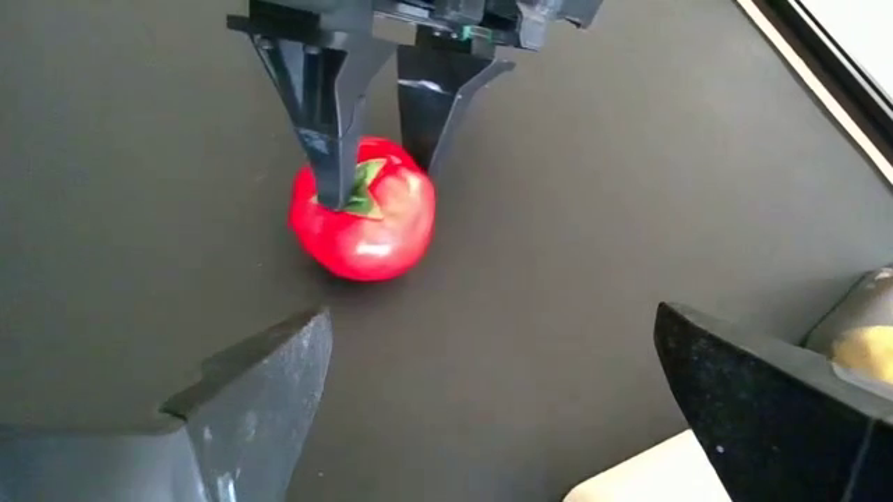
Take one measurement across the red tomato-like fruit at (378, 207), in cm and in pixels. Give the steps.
Physical size ≈ 6.9 cm
Edges: (302, 244), (432, 182)
Size in pixels = √((432 − 302)² + (244 − 182)²) = 144 px
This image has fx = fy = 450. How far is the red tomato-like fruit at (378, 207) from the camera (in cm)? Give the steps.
Distance from the camera = focal length × physical size ÷ size in pixels = 450 × 6.9 ÷ 144 = 21.6 cm
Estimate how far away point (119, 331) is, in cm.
21.4
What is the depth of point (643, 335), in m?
0.26
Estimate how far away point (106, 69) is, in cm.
26.4
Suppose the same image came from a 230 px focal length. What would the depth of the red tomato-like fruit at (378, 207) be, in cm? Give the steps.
Distance from the camera = focal length × physical size ÷ size in pixels = 230 × 6.9 ÷ 144 = 11.0 cm
